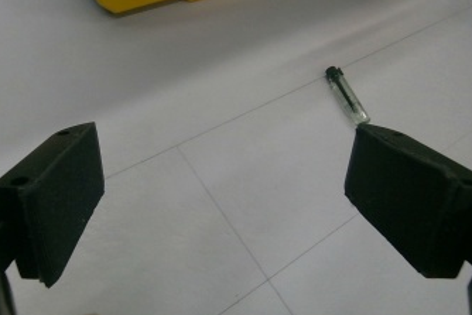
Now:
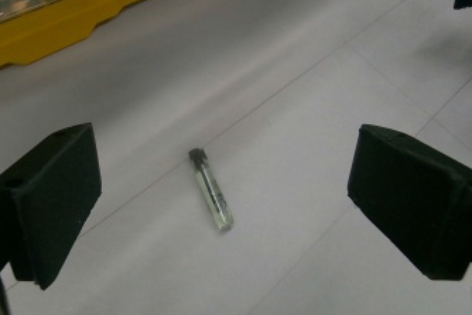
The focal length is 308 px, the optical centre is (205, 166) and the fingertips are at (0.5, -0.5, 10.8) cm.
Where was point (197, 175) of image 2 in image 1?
[333, 87]
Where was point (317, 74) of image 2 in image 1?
[430, 33]
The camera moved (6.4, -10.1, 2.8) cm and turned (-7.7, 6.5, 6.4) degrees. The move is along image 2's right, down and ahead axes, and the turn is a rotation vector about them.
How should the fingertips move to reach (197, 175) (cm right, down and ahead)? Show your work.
Match in image 1: (333, 87)
Lens distortion: small
Corrected for the turn = (333, 87) rotated by (7.7, -6.5, -6.4) degrees = (287, 33)
Shift in y = 33 - 175 = -142 px
Pixels from centre = 33 - 166 = -133 px
Depth = (focal length * move down - pixels from centre * move ahead) / shift = (308 * (-10.1) - (-133) * 2.8) / (-142) = (-3110.8 - (-372.4)) / (-142) = -2738.4 / (-142) = 19.3 cm
Right of the camera = (x - centre x) * depth / focal length = (197 - 205) * 19.3 / 308 = -0.5 cm
Down from the camera = (y - centre y) * depth / focal length = (175 - 166) * 19.3 / 308 = 0.6 cm
Offset = (right, down, depth) - fingertips = (-0.5, 0.6, 19.3) - (0.5, -0.5, 10.8) = (-1.0, 1.1, 8.5) cm
Would closing now pinch that exact spot? no
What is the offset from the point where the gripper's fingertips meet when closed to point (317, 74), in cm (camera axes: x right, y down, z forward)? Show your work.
Match in image 1: (430, 33)
Lens distortion: small
Corrected for the turn = (430, 33) rotated by (7.7, -6.5, -6.4) degrees = (376, -31)
Shift in y = -31 - 74 = -105 px
Pixels from centre = -31 - 166 = -197 px
Depth = (focal length * move down - pixels from centre * move ahead) / shift = (308 * (-10.1) - (-197) * 2.8) / (-105) = (-3110.8 - (-551.6)) / (-105) = -2559.2 / (-105) = 24.4 cm
Right of the camera = (x - centre x) * depth / focal length = (317 - 205) * 24.4 / 308 = 8.9 cm
Down from the camera = (y - centre y) * depth / focal length = (74 - 166) * 24.4 / 308 = -7.3 cm
Offset = (right, down, depth) - fingertips = (8.9, -7.3, 24.4) - (0.5, -0.5, 10.8) = (8.4, -6.8, 13.6) cm
Would closing now pinch that exact spot? no
